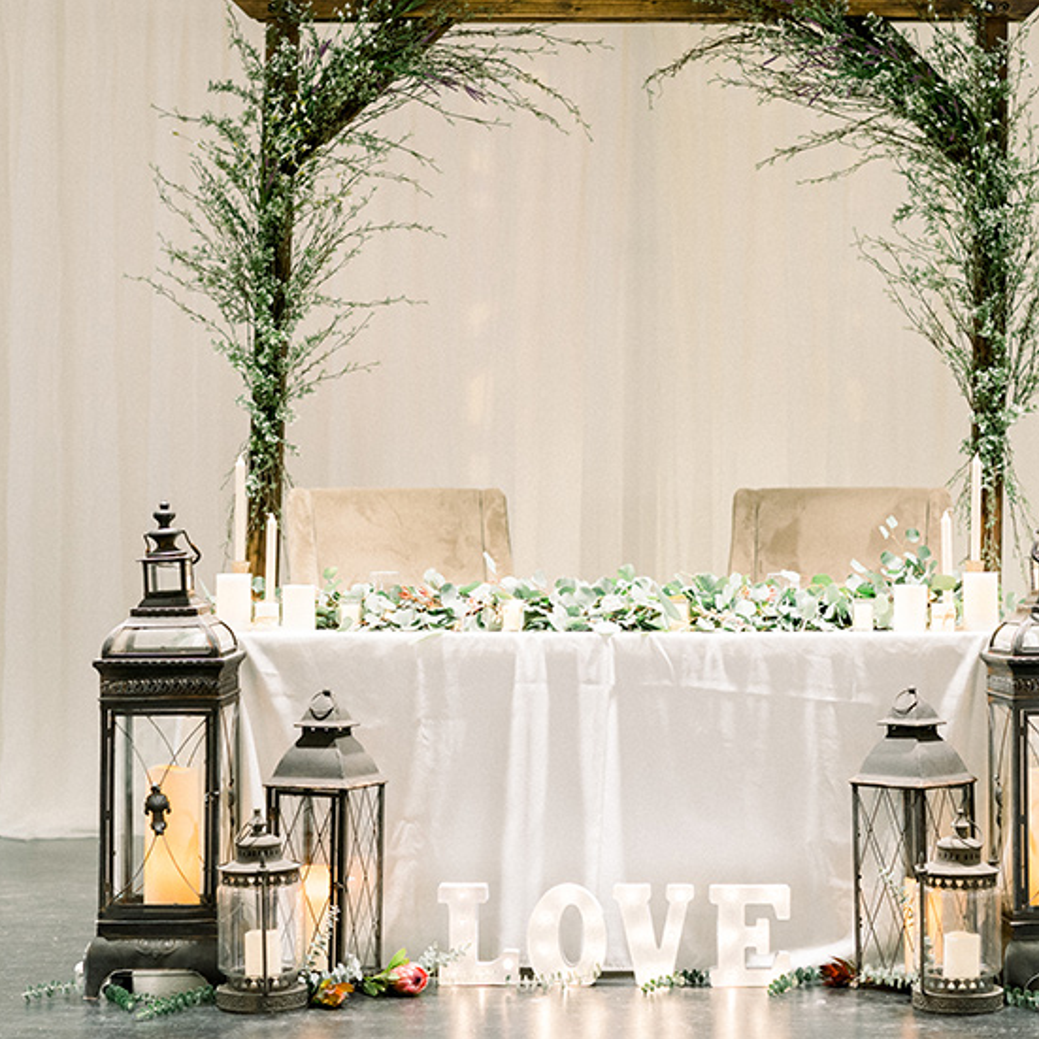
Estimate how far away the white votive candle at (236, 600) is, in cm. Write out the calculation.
Edge pixels: (235, 572), (235, 629)
Physical span ≈ 13.1 cm
Span in the image = 629 − 572 = 57 px
Focal length ≈ 1720 px
Depth = focal length × physical span ÷ span in the image = 1720 × 13.1 ÷ 57 = 395.3 cm
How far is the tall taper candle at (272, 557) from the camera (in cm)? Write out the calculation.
Edge pixels: (272, 514), (270, 601)
Physical span ≈ 21.5 cm
Span in the image = √((272 − 270)² + (601 − 514)²) = 87 px
Depth = focal length × physical span ÷ span in the image = 1720 × 21.5 ÷ 87 = 425.1 cm
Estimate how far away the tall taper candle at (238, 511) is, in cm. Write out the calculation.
Edge pixels: (240, 453), (239, 569)
Physical span ≈ 28.2 cm
Span in the image = √((240 − 239)² + (569 − 453)²) = 116 px
Depth = focal length × physical span ÷ span in the image = 1720 × 28.2 ÷ 116 = 418.1 cm
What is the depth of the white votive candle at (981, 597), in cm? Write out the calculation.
Edge pixels: (979, 570), (982, 632)
Physical span ≈ 14.4 cm
Span in the image = √((982 − 979)² + (632 − 570)²) = 62 px
Depth = focal length × physical span ÷ span in the image = 1720 × 14.4 ÷ 62 = 399.5 cm
